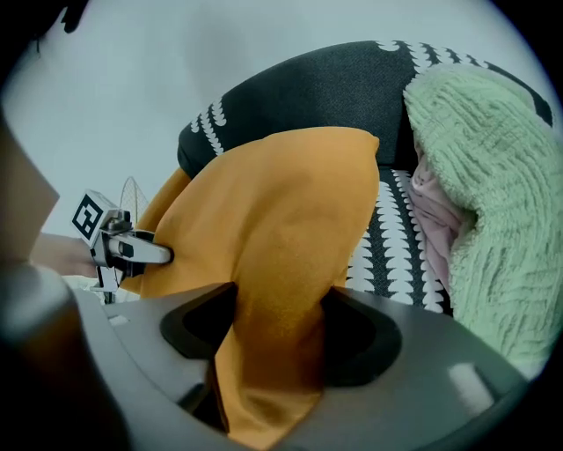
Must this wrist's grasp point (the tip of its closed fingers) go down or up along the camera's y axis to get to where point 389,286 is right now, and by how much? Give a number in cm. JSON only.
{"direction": "down", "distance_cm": 4.8}

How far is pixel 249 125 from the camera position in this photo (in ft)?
1.162

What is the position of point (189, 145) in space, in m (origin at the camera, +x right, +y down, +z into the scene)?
(-0.396, -0.348, 0.469)

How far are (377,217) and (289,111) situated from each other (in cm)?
34.8

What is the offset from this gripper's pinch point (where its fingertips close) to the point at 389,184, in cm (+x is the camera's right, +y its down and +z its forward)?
(30.4, -16.1, 18.4)

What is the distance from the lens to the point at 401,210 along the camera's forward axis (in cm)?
23.6

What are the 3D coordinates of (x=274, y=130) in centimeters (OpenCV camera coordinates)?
(-1.3, -27.5, 34.2)

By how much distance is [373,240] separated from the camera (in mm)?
225

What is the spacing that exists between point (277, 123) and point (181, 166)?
1.701 ft

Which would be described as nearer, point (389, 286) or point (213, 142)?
point (389, 286)

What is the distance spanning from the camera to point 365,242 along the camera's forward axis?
229 mm

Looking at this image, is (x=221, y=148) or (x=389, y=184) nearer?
(x=389, y=184)

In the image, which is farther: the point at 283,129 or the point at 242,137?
the point at 242,137

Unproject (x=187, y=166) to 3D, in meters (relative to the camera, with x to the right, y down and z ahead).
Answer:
(-0.433, -0.278, 0.526)

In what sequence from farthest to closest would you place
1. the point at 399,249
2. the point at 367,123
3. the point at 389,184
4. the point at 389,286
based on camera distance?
1. the point at 389,184
2. the point at 367,123
3. the point at 399,249
4. the point at 389,286

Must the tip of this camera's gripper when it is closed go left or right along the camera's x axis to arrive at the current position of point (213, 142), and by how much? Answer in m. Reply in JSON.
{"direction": "left", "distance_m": 0.244}

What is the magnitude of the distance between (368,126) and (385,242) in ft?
0.943

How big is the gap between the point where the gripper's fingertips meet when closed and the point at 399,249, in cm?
24.9

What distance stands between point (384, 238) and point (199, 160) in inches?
27.24

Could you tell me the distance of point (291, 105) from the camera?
0.928 ft

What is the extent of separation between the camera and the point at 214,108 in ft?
1.163

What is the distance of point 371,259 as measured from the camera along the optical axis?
0.672 feet

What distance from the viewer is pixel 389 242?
0.689 ft

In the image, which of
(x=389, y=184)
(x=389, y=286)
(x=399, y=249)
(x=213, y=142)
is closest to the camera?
(x=389, y=286)

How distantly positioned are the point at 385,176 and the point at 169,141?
98.6 cm

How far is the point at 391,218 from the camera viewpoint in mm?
236

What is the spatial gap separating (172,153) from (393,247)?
1032 mm
